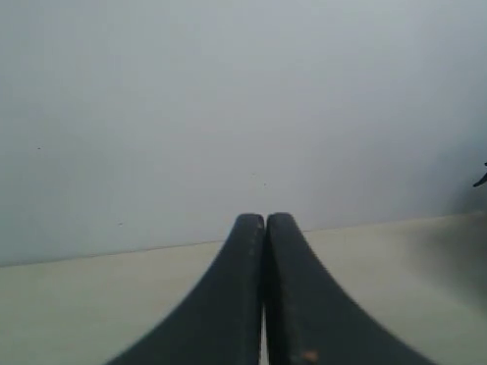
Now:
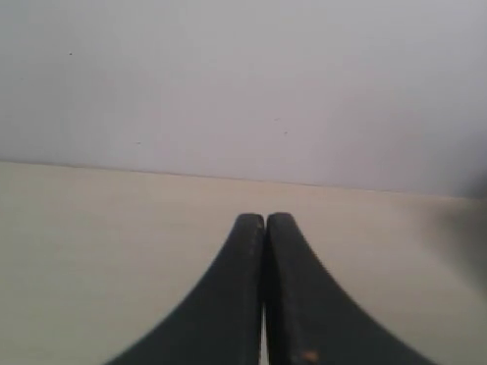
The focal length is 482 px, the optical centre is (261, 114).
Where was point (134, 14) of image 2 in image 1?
[95, 96]
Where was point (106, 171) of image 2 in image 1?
[92, 255]
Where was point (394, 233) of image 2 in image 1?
[386, 264]
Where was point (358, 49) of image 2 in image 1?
[318, 90]
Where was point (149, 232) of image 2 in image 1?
[141, 311]
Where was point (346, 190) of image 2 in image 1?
[334, 229]
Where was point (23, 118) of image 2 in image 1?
[0, 217]
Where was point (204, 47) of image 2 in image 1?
[169, 115]
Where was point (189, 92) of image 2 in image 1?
[161, 161]
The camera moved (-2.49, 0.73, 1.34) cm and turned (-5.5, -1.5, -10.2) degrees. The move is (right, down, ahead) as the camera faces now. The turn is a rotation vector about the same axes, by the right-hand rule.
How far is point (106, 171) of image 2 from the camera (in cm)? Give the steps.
Match in image 1: (92, 255)
Lens distortion: small
Without the rotation = (92, 255) rotated by (5.5, 1.5, 10.2) degrees = (92, 175)
Shift in x = 92 - 106 = -14 px
Pixels from centre = 92 - 261 = -169 px
Depth = (focal length · move right - pixels from centre · move ahead) / shift = (482 · (-2.49) - (-169) · 1.34) / (-14) = (-1200.18 - (-226.46)) / (-14) = -973.72 / (-14) = 69.6 cm
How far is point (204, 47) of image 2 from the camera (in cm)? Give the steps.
Match in image 1: (169, 115)
Lens distortion: small
Without the rotation = (169, 115) rotated by (5.5, 1.5, 10.2) degrees = (187, 54)
Shift in x = 187 - 204 = -17 px
Pixels from centre = 187 - 261 = -74 px
Depth = (focal length · move right - pixels from centre · move ahead) / shift = (482 · (-2.49) - (-74) · 1.34) / (-17) = (-1200.18 - (-99.16)) / (-17) = -1101.02 / (-17) = 64.8 cm
